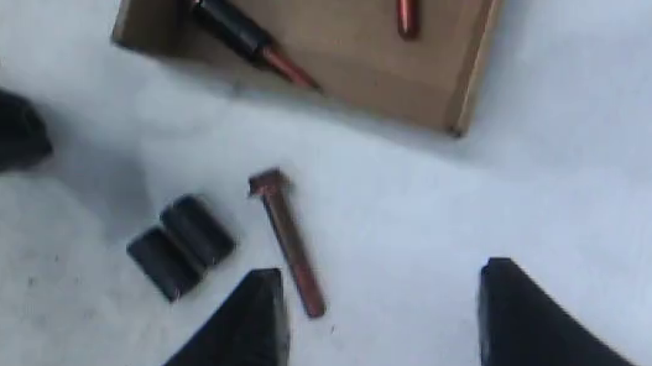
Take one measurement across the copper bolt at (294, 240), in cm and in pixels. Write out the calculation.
True size ≈ 6.9 cm
Opposite edges: (262, 173), (326, 308)
Apparent size = sqrt((326 - 262)^2 + (308 - 173)^2) = 149 px
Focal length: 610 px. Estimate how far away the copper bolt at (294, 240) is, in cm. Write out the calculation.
Depth = focal length * true size / apparent size = 610 * 6.9 / 149 = 28.2 cm
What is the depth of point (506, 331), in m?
0.091
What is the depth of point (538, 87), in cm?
28.5
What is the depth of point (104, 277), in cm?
28.0
